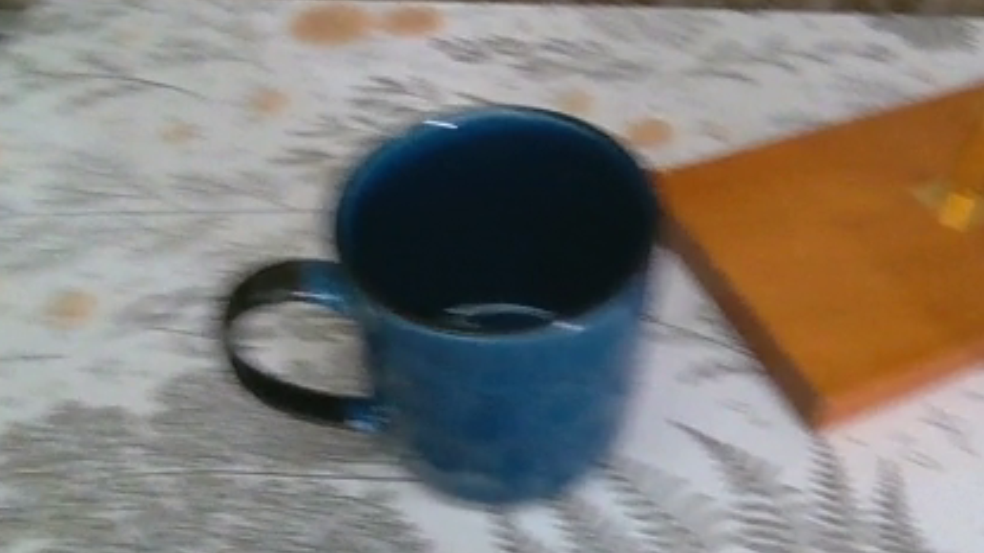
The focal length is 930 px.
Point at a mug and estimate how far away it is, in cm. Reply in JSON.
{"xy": [494, 231], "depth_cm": 28.6}
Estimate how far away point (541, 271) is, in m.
0.294
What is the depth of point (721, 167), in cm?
36.4
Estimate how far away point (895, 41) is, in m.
0.468
